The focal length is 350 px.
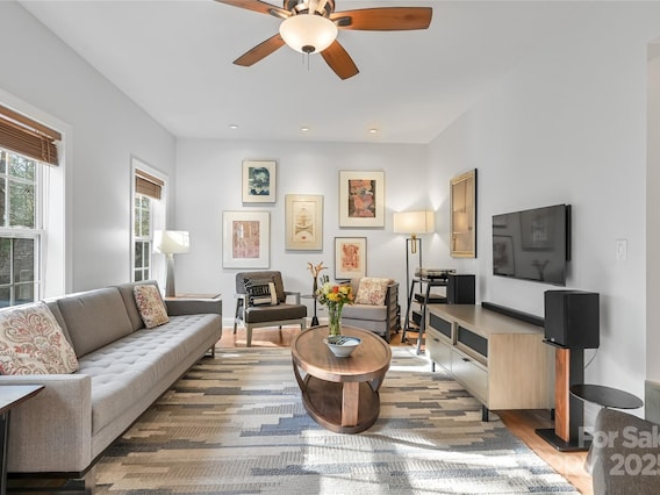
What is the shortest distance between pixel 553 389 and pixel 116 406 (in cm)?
264

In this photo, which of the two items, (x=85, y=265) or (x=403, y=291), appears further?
(x=403, y=291)

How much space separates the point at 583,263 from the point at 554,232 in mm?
270

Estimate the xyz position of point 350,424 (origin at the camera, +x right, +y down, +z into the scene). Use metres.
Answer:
(0.13, 1.12, 2.22)

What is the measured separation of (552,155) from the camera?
8.67 feet

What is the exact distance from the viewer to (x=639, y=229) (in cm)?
192

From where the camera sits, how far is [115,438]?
1.84 metres

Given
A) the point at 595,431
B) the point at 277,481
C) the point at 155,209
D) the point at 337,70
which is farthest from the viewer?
the point at 155,209

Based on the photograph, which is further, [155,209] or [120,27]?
[155,209]

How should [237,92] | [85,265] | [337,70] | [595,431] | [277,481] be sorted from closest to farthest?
[595,431], [277,481], [337,70], [85,265], [237,92]

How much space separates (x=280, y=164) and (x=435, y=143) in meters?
2.32

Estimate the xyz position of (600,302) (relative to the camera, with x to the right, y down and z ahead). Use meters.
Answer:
(1.67, 0.34, 2.18)

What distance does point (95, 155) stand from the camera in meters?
3.18

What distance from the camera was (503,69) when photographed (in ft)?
10.3

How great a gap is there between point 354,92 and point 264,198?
2257mm

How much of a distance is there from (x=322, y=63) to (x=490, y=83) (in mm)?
1672

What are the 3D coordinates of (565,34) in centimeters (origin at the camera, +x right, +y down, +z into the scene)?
(168, -152, 252)

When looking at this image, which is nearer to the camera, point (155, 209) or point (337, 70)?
point (337, 70)

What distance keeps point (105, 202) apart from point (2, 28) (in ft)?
4.98

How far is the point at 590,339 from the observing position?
2031 millimetres

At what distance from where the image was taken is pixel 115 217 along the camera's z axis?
11.6ft

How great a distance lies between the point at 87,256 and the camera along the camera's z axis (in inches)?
121

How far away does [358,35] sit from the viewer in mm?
2598
